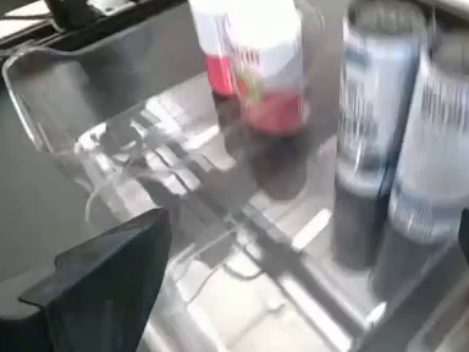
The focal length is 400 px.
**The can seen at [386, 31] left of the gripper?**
No.

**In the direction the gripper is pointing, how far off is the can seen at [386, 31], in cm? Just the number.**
15.2

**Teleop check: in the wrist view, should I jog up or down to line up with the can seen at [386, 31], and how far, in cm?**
up by 3.9

